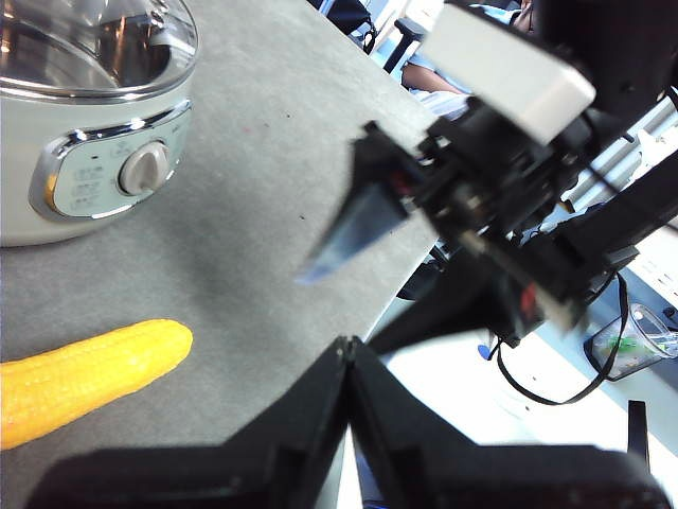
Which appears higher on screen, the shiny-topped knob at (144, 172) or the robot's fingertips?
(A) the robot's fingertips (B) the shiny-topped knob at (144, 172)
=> (B) the shiny-topped knob at (144, 172)
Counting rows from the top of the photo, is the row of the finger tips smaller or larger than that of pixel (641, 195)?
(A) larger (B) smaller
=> (A) larger
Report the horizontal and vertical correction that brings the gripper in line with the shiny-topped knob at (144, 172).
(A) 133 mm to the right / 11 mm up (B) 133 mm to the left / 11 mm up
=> (B) 133 mm to the left / 11 mm up
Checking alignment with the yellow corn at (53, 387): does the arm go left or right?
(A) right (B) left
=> (B) left
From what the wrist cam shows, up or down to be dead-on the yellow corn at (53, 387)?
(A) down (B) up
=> (A) down
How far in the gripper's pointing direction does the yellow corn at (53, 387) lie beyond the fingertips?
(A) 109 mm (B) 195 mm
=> (A) 109 mm
